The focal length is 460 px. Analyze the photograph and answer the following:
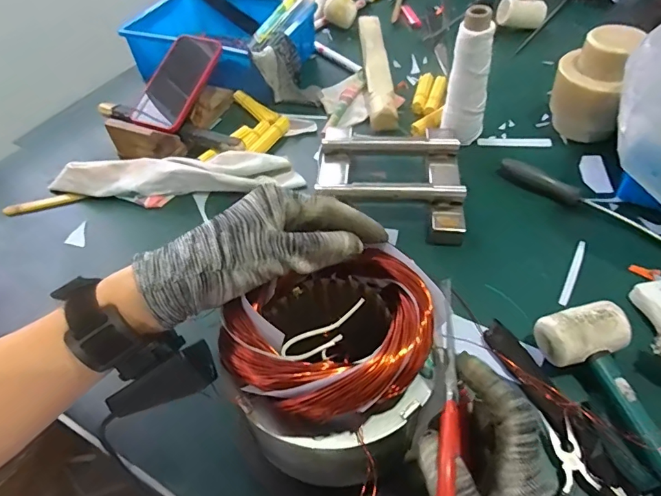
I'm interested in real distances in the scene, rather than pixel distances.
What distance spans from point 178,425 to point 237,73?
526 mm

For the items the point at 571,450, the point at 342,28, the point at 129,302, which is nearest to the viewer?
the point at 129,302

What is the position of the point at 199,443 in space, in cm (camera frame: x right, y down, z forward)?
(-11.9, 17.7, 40.7)

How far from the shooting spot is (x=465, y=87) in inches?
23.45

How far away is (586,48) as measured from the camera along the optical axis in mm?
585

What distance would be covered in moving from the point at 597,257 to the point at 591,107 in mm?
216

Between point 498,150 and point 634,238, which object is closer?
point 634,238

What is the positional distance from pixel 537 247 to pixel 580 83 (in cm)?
22.7

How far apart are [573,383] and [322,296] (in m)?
0.25

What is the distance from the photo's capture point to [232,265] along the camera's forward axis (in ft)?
0.88

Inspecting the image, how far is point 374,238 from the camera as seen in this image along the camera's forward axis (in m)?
0.30

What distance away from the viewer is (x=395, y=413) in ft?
0.91

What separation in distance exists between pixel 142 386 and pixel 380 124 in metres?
0.49

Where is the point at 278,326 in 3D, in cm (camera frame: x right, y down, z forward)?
(-3.9, 5.9, 33.9)

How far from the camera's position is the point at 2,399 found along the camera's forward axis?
27.1 cm

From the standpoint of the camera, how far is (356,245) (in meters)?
0.29

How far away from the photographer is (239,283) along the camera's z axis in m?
0.28

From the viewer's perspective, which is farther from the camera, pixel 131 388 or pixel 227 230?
pixel 131 388

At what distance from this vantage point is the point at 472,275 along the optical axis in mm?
520

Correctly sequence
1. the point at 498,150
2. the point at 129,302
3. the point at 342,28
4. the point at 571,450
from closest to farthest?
the point at 129,302
the point at 571,450
the point at 498,150
the point at 342,28

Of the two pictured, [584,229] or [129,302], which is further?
[584,229]

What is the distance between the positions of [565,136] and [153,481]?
25.73 inches

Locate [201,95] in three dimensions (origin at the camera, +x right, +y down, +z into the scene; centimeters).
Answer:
(-19.2, -22.5, 68.3)
